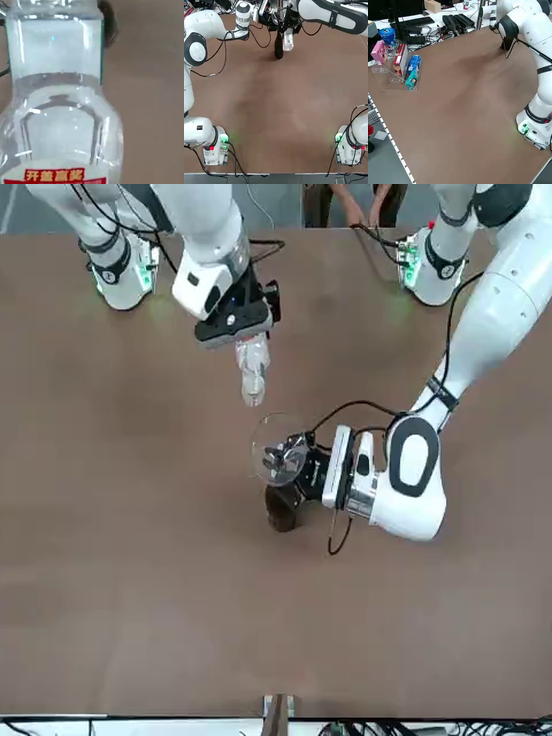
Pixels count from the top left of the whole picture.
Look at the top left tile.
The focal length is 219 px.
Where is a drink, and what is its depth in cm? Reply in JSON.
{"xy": [58, 142], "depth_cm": 10.7}
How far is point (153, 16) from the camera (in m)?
0.485
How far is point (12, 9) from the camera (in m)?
0.125
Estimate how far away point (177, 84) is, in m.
0.497
